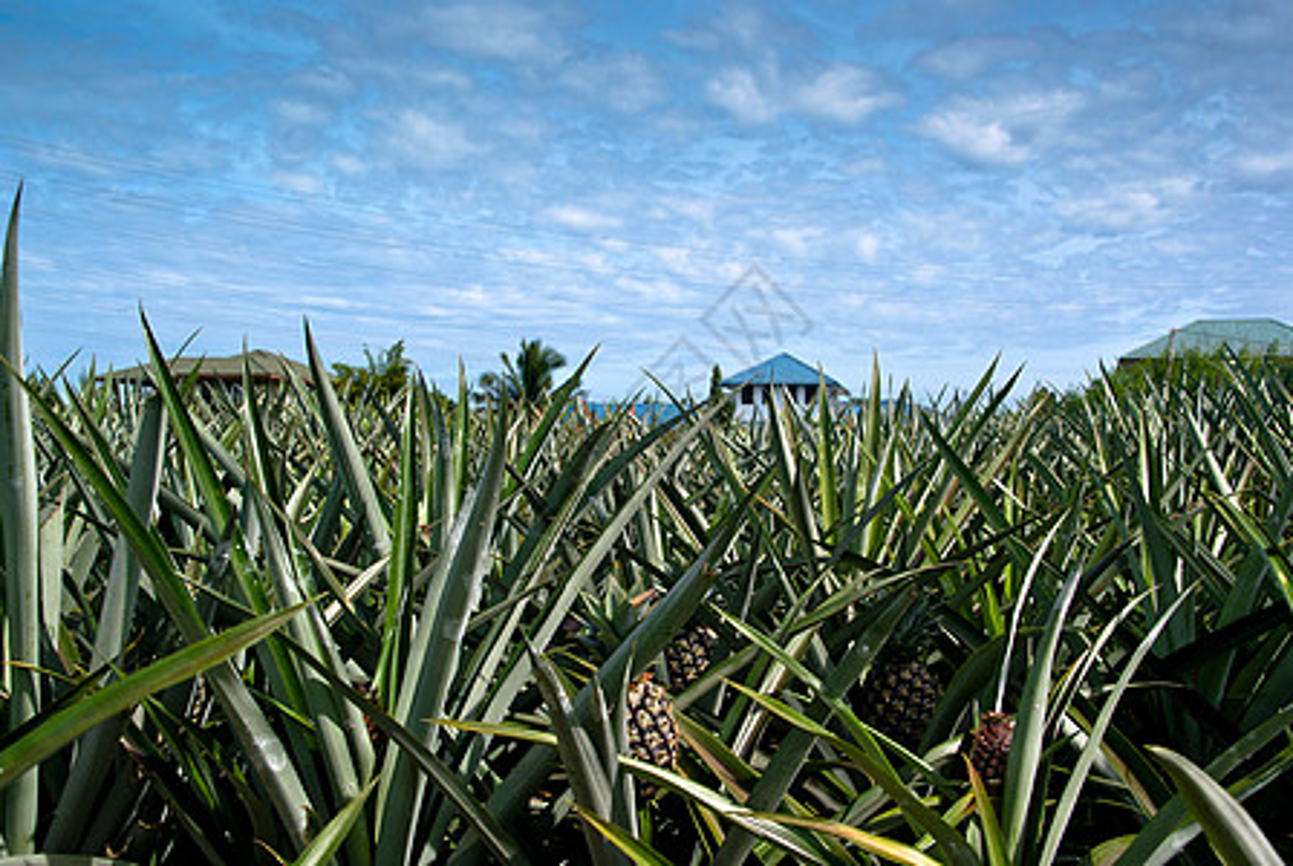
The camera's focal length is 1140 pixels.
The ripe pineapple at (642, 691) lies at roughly 5 feet from the camera.
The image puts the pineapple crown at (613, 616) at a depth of 7 feet.
